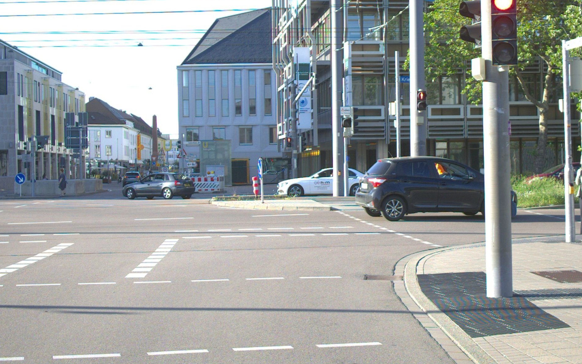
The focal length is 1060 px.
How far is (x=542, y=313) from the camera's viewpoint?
10.4 metres

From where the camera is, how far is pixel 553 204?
29.5 metres

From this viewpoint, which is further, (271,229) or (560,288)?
(271,229)

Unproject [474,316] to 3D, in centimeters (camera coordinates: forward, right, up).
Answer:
(1024, 178, -129)

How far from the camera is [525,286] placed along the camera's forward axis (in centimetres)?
1252

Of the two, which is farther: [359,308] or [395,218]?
[395,218]

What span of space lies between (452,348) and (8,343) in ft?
12.0

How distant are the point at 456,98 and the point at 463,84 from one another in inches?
116

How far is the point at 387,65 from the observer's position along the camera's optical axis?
66.7 metres

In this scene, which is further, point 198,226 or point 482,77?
point 482,77

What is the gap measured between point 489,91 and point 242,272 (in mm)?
50156

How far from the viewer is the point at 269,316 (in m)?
10.3

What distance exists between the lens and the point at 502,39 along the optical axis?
193ft

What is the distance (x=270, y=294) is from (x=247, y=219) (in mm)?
13702

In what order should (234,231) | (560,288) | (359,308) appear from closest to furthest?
(359,308), (560,288), (234,231)

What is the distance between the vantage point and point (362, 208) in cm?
2473

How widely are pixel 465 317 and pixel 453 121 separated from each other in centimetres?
5679

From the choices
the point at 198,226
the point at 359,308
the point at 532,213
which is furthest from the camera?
the point at 532,213

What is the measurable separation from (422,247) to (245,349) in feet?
32.5

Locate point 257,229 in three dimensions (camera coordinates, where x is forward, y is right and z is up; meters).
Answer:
(22.76, -0.71, -1.02)

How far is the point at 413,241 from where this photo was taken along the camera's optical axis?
19.7 metres

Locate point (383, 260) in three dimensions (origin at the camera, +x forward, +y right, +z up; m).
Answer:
(15.85, 1.39, -1.17)

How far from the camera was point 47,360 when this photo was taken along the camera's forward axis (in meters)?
8.04
